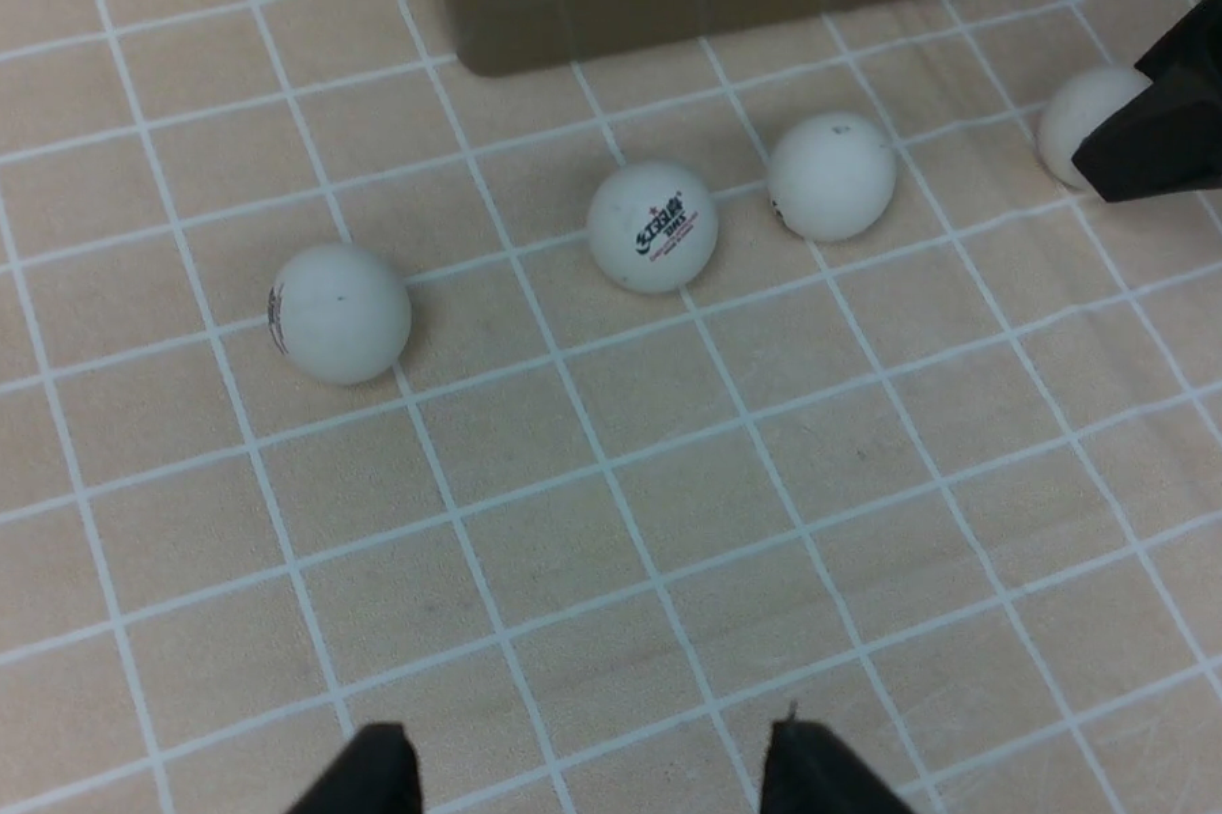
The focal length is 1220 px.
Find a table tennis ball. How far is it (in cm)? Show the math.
Pixel: (651, 208)
Edges: (587, 235), (719, 220)
Span in pixels = sqrt((719 - 587)^2 + (235 - 220)^2) = 133 px
Real span: about 3.9 cm
Distance = focal length * real span / span in pixels = 1220 * 3.9 / 133 = 35.8 cm
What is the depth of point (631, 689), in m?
0.341
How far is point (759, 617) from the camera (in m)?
0.353
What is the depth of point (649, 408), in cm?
37.6
